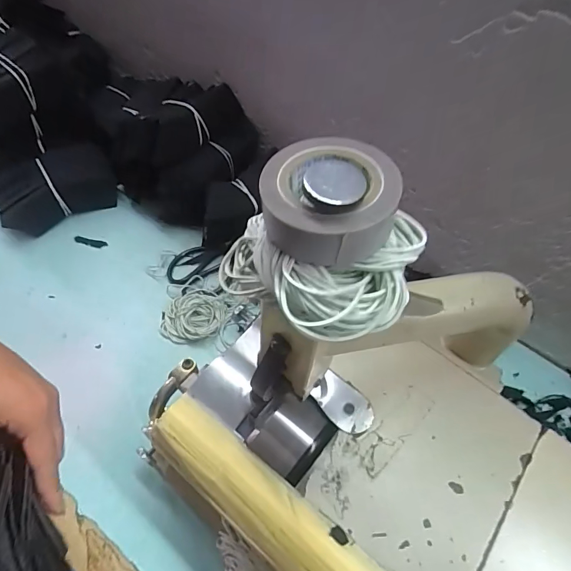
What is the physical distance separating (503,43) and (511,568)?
0.411 m

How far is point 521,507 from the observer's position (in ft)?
0.975

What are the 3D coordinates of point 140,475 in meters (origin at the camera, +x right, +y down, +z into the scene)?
(-0.155, 0.204, 0.420)

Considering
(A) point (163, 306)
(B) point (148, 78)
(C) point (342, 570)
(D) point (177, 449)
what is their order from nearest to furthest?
1. (C) point (342, 570)
2. (D) point (177, 449)
3. (A) point (163, 306)
4. (B) point (148, 78)

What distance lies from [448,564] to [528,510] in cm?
7.7

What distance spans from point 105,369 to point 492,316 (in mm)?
433

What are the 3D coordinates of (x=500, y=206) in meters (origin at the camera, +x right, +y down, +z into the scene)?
(0.235, -0.087, 0.430)

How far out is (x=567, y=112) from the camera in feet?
1.138

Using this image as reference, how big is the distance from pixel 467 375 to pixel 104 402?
0.396 meters

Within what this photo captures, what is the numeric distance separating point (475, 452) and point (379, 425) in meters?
0.078

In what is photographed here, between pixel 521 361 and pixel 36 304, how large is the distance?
0.652 meters

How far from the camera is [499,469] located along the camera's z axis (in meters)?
0.310

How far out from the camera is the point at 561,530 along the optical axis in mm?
291

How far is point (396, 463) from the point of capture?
309mm

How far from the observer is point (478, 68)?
0.361 metres

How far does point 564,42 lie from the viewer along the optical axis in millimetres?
310

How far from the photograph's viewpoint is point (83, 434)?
0.443 m

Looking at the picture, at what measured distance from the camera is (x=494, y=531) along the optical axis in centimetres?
28.7

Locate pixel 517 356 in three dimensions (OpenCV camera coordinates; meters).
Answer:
(0.307, 0.094, 0.520)

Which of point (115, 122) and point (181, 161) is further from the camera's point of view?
point (115, 122)

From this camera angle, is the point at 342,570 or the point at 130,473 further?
the point at 130,473

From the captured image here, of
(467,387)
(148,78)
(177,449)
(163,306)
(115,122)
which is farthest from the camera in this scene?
(148,78)

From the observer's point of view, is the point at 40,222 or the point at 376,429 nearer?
the point at 376,429
